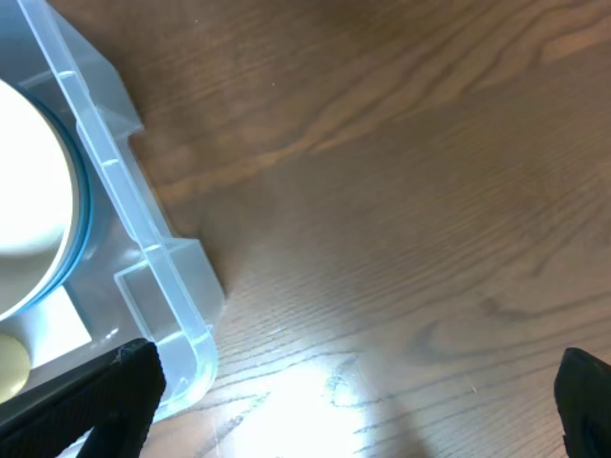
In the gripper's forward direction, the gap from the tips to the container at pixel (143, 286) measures 21.9 cm.
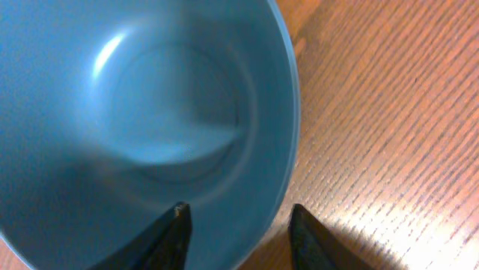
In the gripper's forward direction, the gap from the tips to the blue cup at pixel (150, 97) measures 8.6 cm.
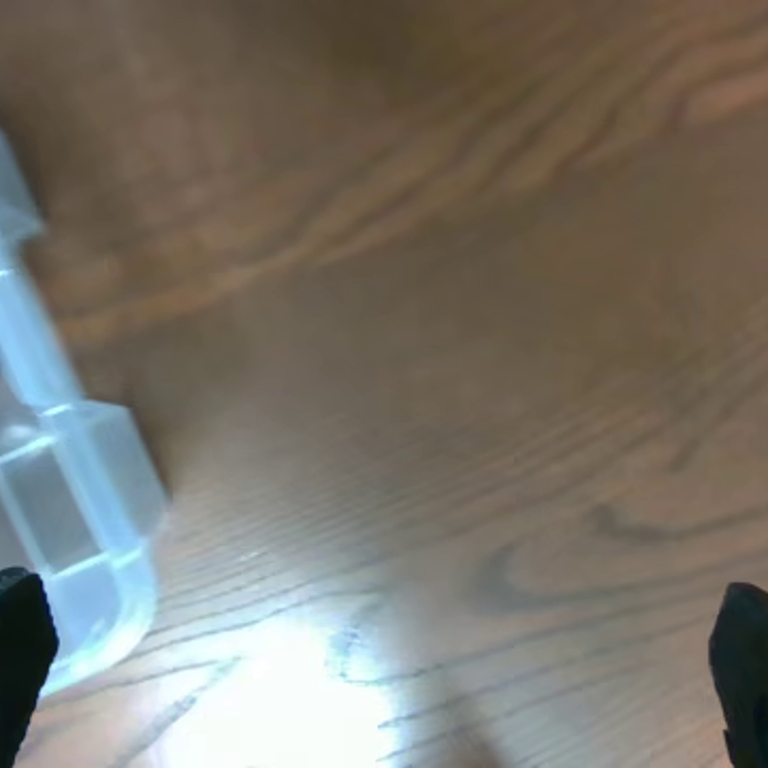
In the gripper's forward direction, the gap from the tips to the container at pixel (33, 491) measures 22.7 cm.
